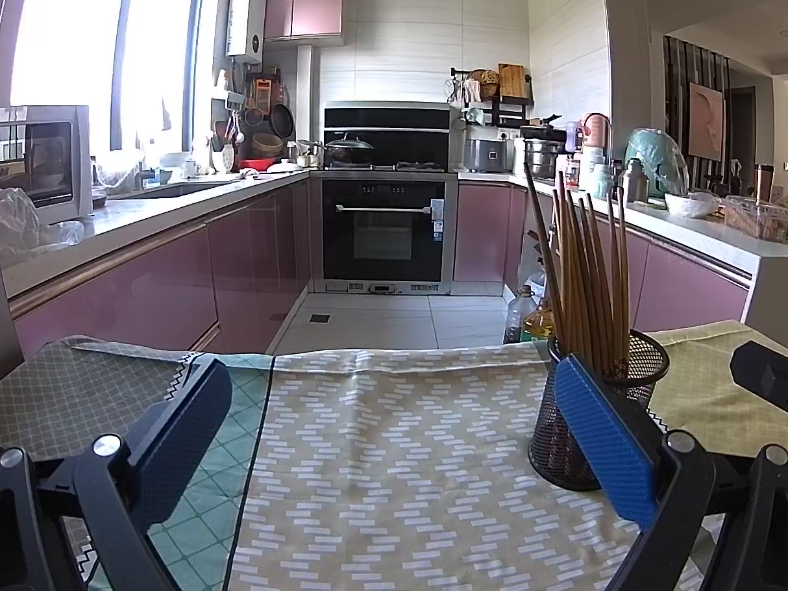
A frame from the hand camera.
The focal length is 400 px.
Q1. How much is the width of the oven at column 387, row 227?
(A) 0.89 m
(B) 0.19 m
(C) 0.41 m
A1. (A) 0.89 m

